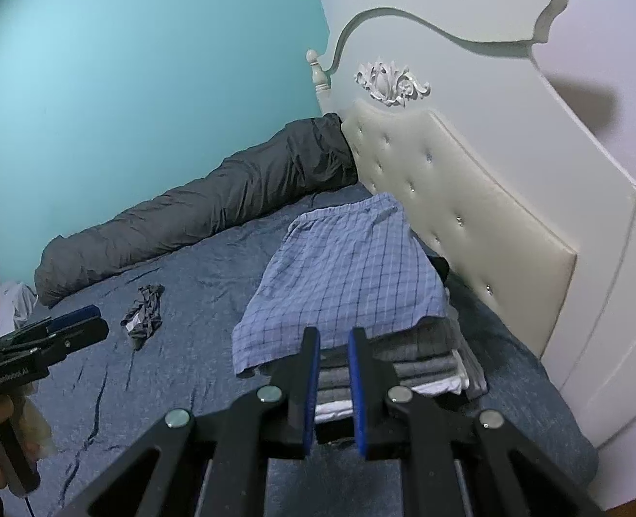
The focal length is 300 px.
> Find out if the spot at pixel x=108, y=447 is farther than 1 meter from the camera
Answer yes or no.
no
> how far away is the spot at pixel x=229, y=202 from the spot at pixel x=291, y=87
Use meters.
roughly 0.598 meters
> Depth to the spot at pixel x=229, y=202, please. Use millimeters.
roughly 1113 millimeters
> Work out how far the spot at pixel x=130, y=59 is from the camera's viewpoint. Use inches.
roughly 37.6 inches
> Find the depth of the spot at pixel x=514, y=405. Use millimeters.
roughly 327 millimeters
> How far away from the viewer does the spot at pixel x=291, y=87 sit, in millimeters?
roughly 1195 millimeters
